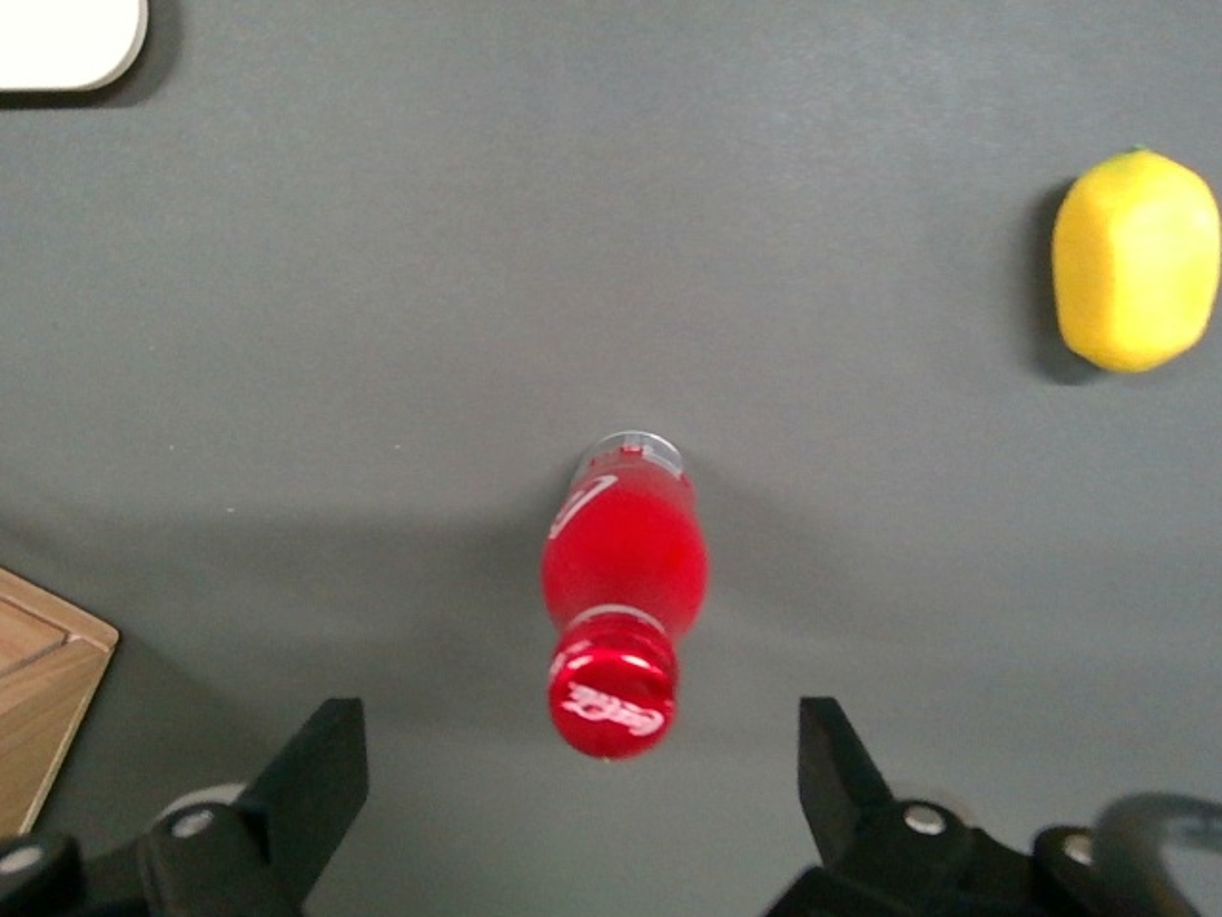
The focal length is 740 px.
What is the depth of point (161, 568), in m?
0.349
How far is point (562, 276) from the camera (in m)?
0.317
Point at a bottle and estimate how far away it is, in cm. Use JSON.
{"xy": [625, 558], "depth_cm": 19.6}
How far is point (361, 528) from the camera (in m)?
0.342
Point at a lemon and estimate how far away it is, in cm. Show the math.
Pixel: (1135, 234)
Edge pixels: (1136, 149), (1136, 371)
Apparent span = 371 − 149 = 222 px
Real span ≈ 8.2 cm
Depth = focal length × real span ÷ apparent span = 740 × 8.2 ÷ 222 = 27.3 cm
